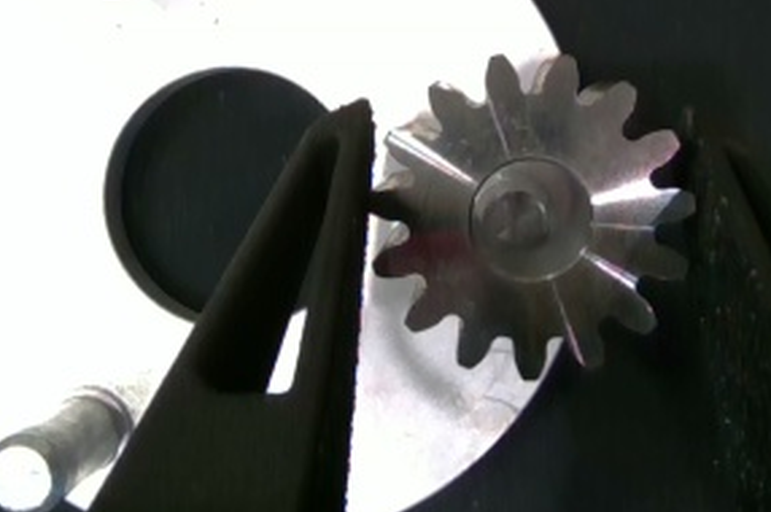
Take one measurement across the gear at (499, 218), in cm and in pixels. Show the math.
Real size ~ 4.2 cm
Edges: (386, 218), (683, 218)
Size in the image = 683 - 386 = 297 px
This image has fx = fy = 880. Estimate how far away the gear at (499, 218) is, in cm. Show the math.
Depth = focal length * real size / size in the image = 880 * 4.2 / 297 = 12.4 cm
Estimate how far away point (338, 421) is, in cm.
8.3
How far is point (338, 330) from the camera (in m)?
0.086
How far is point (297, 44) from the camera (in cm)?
16.7
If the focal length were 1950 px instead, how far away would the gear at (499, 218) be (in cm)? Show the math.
Depth = focal length * real size / size in the image = 1950 * 4.2 / 297 = 27.6 cm
